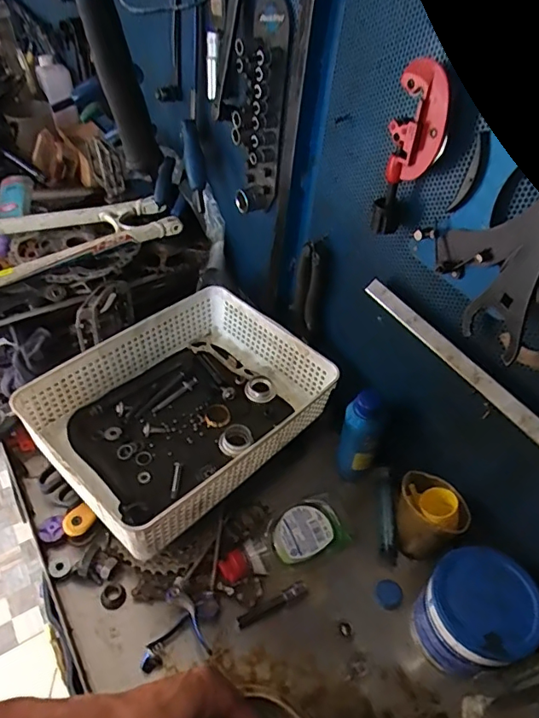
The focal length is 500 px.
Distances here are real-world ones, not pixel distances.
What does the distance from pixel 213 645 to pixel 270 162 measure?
575 millimetres

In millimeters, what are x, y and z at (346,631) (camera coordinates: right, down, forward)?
(84, 298, 550)

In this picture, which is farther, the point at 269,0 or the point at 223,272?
the point at 223,272

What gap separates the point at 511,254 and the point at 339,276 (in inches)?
10.04

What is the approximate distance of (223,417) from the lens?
0.66m

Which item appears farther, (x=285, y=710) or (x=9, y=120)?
(x=9, y=120)

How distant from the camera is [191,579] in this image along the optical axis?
548 mm

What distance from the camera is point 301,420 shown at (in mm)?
648

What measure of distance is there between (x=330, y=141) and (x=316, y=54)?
0.09 metres

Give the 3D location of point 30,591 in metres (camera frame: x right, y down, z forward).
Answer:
(-0.628, 0.610, 1.319)

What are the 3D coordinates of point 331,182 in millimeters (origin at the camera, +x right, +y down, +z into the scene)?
(73, -207, 592)

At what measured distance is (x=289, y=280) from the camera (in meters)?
0.71

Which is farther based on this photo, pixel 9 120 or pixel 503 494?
pixel 9 120

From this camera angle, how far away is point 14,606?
128.9cm

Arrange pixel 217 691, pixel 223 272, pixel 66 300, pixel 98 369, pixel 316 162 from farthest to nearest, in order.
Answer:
pixel 223 272 > pixel 66 300 > pixel 98 369 > pixel 316 162 > pixel 217 691

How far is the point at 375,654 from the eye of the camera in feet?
1.75

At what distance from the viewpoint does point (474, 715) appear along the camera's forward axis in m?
0.50

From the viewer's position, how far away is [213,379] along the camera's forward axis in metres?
0.69

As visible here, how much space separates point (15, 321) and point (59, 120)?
68.4cm

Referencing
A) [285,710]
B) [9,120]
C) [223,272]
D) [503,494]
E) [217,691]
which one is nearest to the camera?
[217,691]

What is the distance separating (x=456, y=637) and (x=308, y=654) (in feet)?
0.51

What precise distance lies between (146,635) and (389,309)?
1.385ft

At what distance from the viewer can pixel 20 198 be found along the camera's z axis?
856 millimetres
